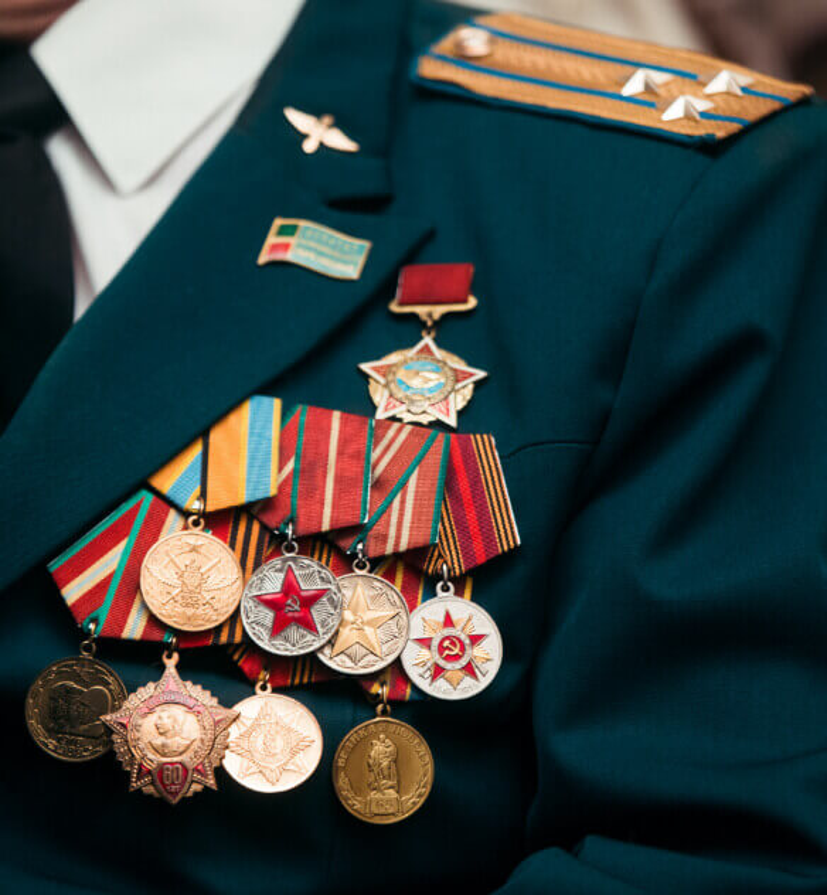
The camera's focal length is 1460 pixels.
Prompt: distance from the rectangular enamel badge at <315, 248> to the white enamel star medal at <425, 363>?
Response: 2.2 inches

Prompt: Check whether the white enamel star medal at <425, 363> measures more than 1 inch from side to side. Reply YES or NO.
Response: YES

Prompt: Edge to edge, how wide is the medal with soldier portrait at <170, 735>?
Response: 1.7 inches

